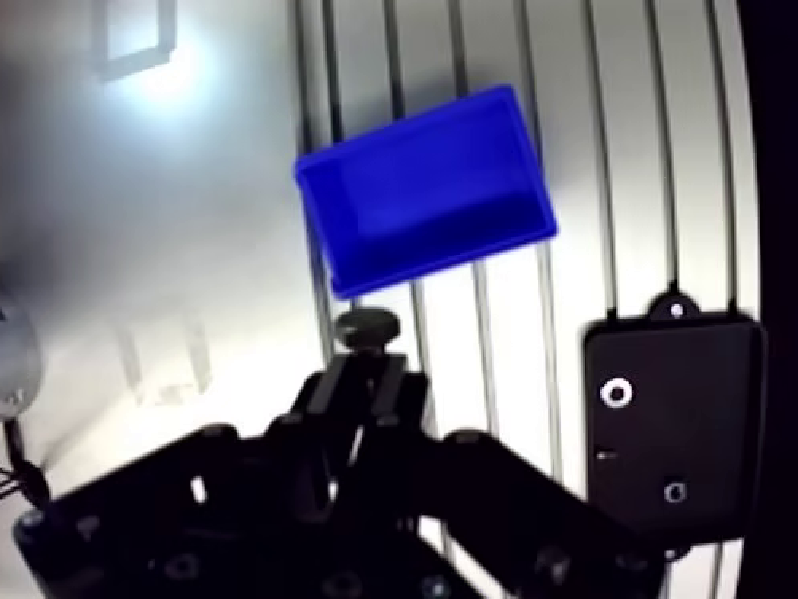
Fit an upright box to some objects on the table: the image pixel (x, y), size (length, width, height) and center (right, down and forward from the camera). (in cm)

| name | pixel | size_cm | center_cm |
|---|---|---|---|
| blue plastic bin | [461, 180] | [16.9, 10.9, 6.5] | [1.5, -7.6, 42.6] |

